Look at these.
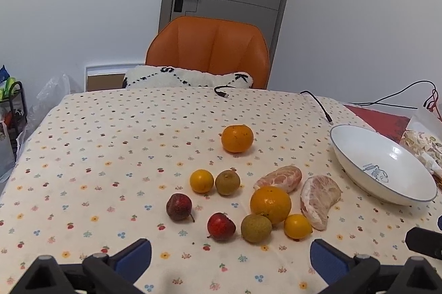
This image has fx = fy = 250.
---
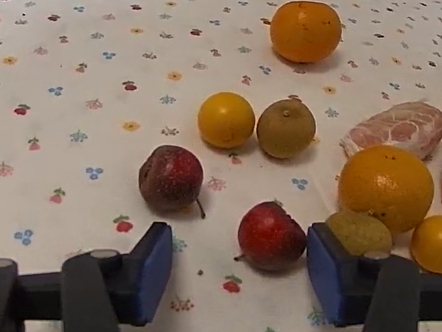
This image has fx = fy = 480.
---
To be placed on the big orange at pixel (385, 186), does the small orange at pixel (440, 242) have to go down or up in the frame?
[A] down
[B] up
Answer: B
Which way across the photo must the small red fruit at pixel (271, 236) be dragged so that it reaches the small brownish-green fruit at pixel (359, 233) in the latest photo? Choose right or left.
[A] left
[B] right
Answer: B
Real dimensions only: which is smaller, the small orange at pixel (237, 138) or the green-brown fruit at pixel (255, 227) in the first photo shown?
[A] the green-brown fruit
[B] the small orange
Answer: A
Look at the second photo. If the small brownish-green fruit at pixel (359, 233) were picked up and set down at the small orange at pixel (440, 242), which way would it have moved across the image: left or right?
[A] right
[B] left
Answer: A
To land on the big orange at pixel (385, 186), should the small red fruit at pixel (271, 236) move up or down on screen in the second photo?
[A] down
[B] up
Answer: B
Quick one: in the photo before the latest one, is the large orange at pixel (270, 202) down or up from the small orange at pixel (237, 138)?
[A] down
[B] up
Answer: A
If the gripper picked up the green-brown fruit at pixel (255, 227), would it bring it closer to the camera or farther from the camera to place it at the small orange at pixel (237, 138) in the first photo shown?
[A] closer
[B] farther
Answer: B
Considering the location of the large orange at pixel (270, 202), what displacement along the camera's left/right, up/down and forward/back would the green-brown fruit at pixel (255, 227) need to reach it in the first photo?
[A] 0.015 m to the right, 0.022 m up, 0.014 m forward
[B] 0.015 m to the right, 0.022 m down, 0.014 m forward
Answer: A
